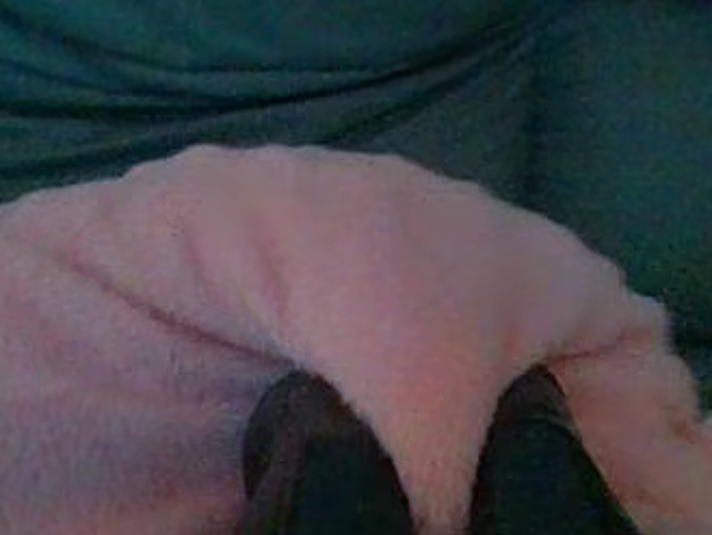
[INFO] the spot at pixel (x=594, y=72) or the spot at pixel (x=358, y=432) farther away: the spot at pixel (x=594, y=72)
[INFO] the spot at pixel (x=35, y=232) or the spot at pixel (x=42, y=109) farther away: the spot at pixel (x=42, y=109)
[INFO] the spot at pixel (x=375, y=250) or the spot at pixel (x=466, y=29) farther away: the spot at pixel (x=466, y=29)
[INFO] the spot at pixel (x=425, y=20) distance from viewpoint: 53.4 centimeters
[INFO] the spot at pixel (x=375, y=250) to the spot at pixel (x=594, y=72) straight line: 50.7 centimeters
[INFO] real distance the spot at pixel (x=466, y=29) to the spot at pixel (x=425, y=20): 2.8 centimeters
